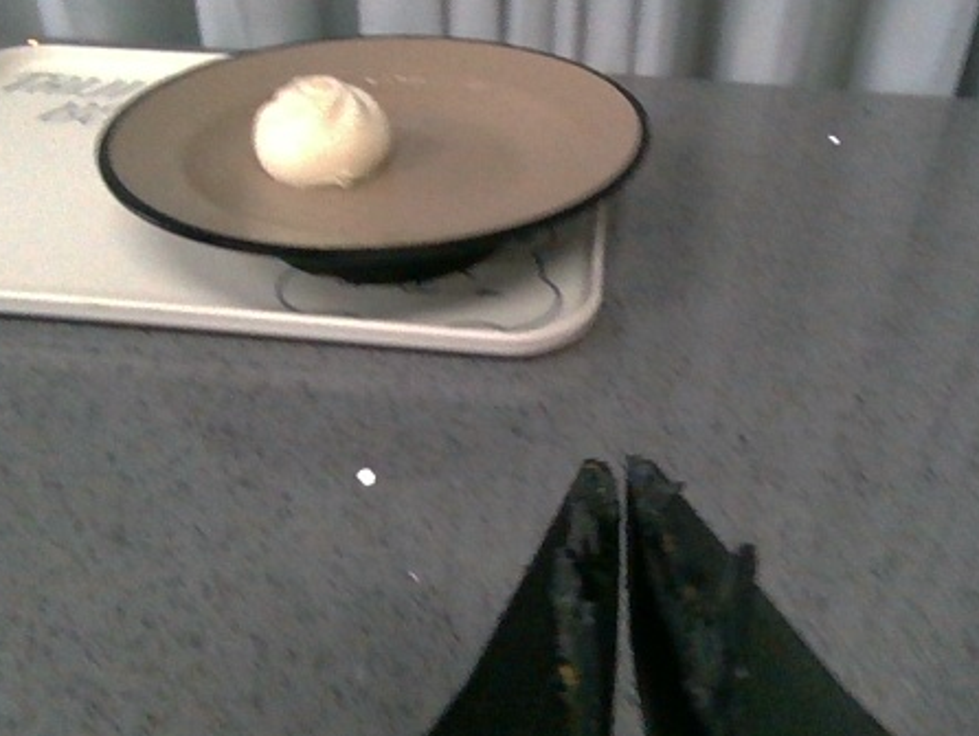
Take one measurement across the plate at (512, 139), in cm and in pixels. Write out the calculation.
Actual size: about 20.8 cm
Edge pixels: (99, 159), (637, 159)
Size in the image = 637 - 99 = 538 px
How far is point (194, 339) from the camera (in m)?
0.323
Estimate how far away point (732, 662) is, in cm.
6.8
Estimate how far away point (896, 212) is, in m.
0.432
